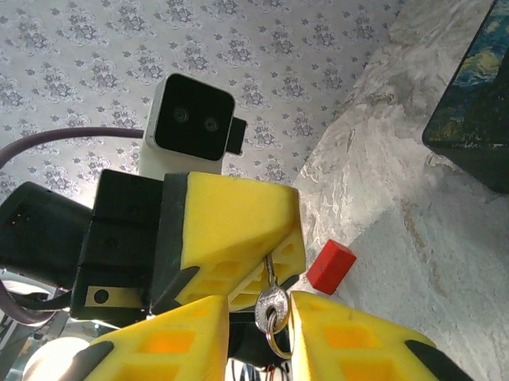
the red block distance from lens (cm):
37.5
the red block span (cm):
6.4
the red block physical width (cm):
3.9
